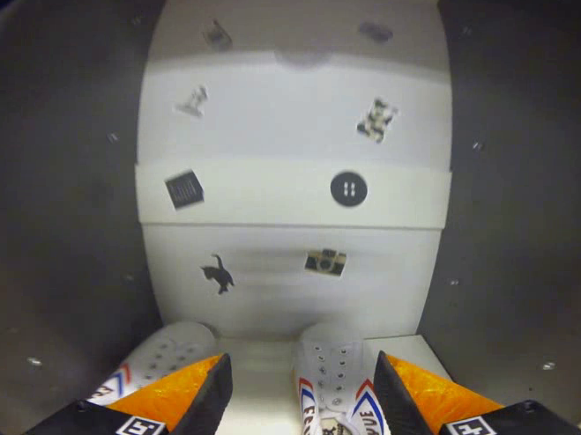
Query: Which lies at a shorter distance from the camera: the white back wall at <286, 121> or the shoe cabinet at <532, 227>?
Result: the shoe cabinet
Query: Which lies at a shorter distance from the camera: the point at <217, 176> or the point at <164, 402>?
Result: the point at <164, 402>
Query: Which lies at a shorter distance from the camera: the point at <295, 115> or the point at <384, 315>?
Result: the point at <295, 115>
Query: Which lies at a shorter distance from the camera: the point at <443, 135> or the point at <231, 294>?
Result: the point at <443, 135>
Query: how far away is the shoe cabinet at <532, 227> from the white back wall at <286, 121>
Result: approx. 9.5 in
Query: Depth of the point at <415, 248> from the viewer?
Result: approx. 11.9 in
